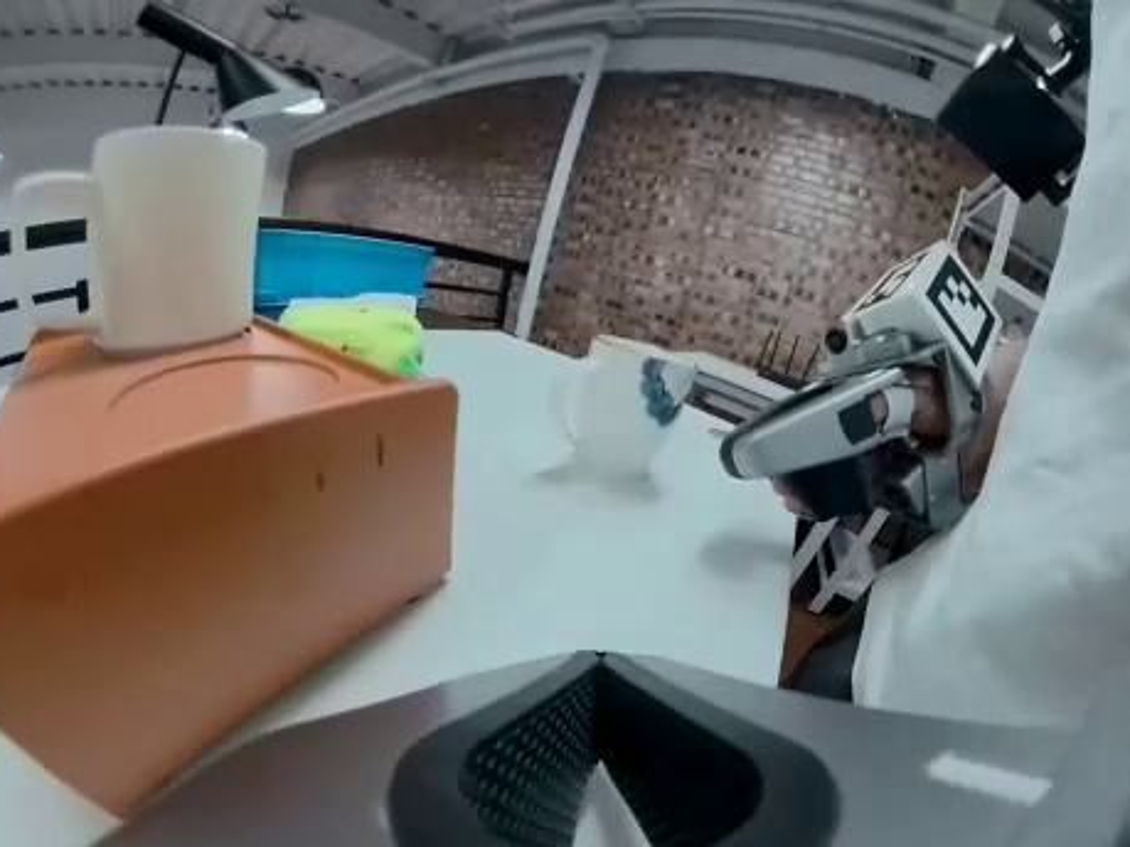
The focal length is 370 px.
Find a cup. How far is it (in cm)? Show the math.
Position in the image: (621, 405)
Edges: (572, 376), (668, 431)
Size in pixels = √((668 − 572)² + (431 − 376)²) = 111 px
Actual size ≈ 7.6 cm
Depth = focal length × actual size / size in pixels = 370 × 7.6 / 111 = 25.3 cm
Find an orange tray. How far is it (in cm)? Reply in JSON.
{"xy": [259, 510], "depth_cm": 6.6}
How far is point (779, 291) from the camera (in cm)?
172.4
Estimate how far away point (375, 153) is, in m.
2.862
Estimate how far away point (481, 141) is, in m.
2.292
